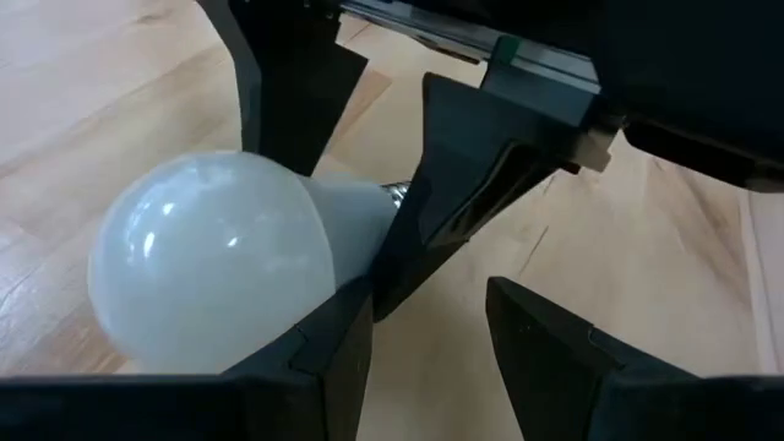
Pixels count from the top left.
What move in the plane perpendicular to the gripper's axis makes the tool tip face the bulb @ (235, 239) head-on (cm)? left 4.5, then up 2.2
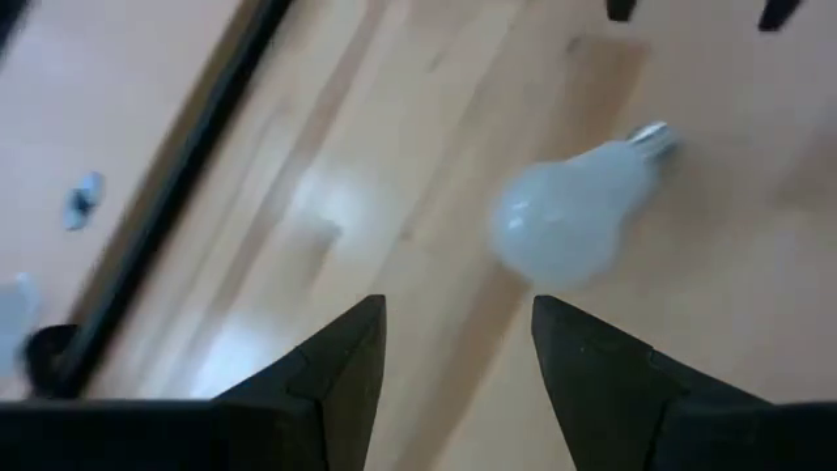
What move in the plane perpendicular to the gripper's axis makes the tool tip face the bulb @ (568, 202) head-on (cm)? right 5.2, then up 0.9
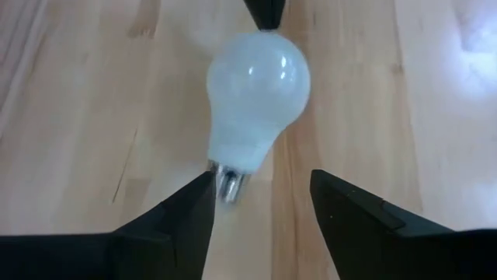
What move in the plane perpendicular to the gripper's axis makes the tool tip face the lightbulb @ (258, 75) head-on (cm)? left 0.5, then up 4.1
